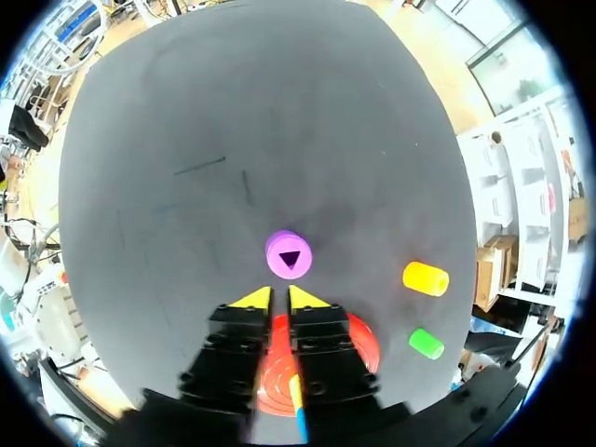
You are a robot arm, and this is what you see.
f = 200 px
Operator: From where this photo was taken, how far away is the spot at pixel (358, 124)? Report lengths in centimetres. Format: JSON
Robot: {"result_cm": 19.2}
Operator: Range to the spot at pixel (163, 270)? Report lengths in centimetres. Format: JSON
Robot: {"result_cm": 17.2}
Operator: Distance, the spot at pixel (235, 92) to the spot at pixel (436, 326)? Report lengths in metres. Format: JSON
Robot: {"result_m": 0.412}
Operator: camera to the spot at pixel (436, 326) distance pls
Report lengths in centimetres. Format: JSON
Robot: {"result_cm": 19.6}
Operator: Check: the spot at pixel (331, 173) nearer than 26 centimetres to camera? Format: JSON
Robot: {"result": true}
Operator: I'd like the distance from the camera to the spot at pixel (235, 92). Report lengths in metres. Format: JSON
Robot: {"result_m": 0.182}
